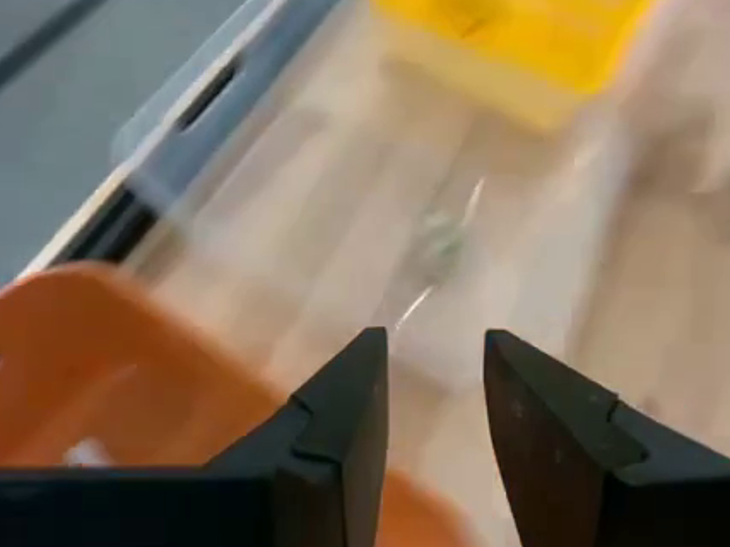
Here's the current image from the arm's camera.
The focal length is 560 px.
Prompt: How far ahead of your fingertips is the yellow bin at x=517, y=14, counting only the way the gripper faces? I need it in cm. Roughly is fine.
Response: Around 33 centimeters.

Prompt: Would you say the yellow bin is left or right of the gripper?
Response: Right.

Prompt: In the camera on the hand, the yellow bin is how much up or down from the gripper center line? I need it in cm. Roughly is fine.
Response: Up by 8 centimeters.

